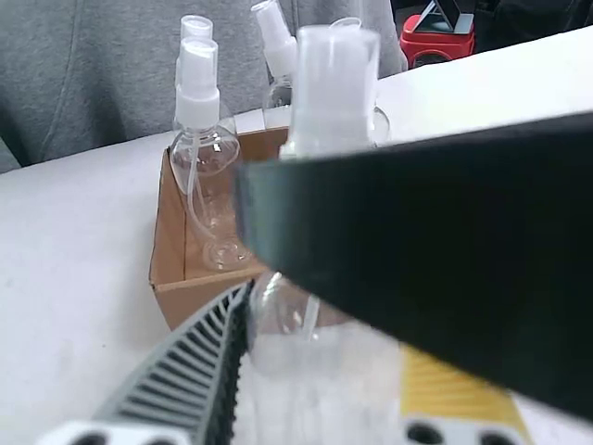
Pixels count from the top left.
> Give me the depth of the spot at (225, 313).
The distance between the lens and the spot at (225, 313) is 4.2 in.
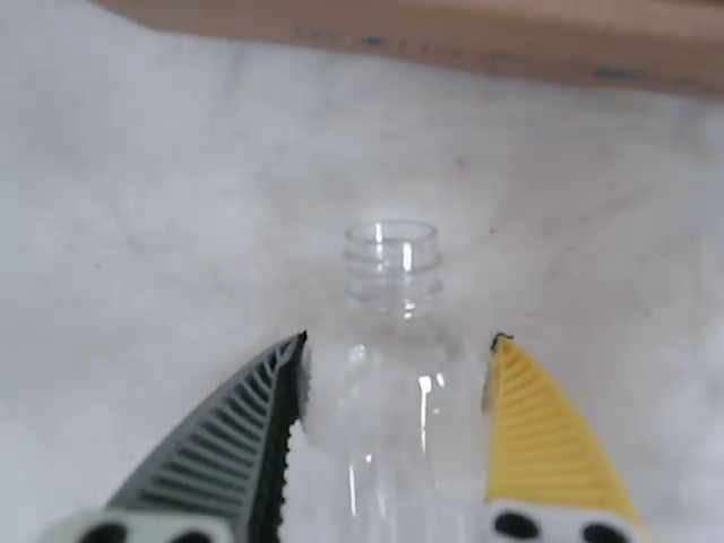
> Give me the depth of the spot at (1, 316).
The distance between the lens and the spot at (1, 316) is 5.6 in.
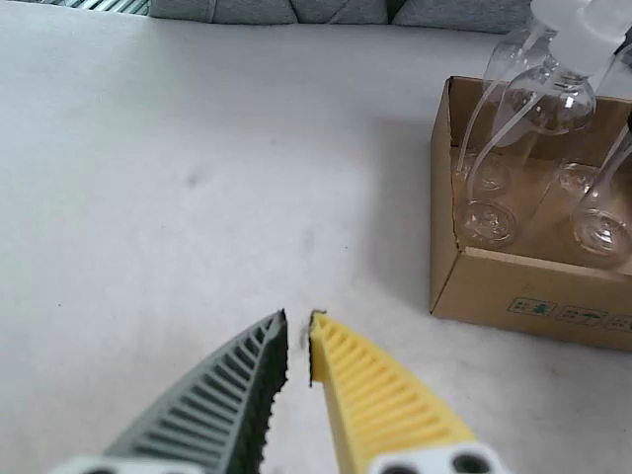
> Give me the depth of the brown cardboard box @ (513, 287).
The distance between the lens and the brown cardboard box @ (513, 287) is 9.4 in.
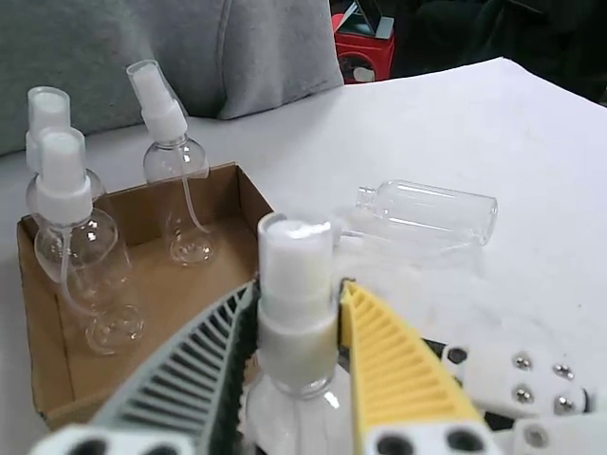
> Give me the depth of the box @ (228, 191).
The distance between the lens and the box @ (228, 191) is 15.5 in.
